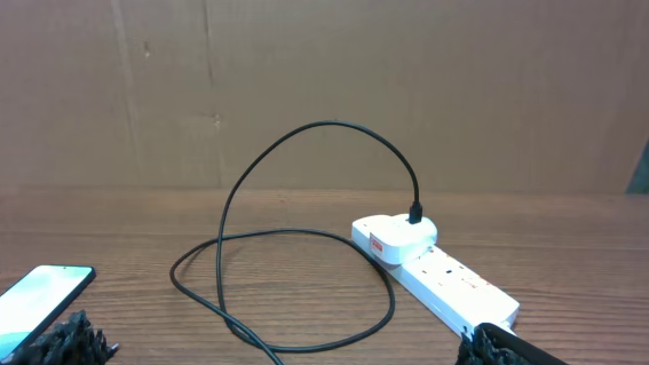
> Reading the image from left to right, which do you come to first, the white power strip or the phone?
The phone
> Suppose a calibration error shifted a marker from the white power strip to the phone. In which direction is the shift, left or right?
Left
